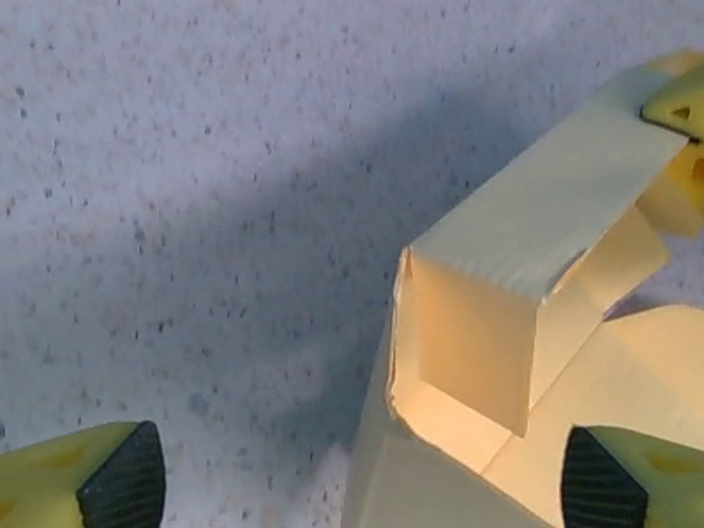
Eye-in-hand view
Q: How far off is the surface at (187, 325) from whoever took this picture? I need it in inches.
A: 10.3 in.
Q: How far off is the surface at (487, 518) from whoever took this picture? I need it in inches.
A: 5.6 in.
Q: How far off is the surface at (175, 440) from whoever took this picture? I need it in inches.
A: 9.5 in.
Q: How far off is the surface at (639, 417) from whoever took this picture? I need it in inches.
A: 12.0 in.
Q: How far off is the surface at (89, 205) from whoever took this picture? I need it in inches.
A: 10.7 in.
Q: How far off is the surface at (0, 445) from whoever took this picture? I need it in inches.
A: 8.8 in.
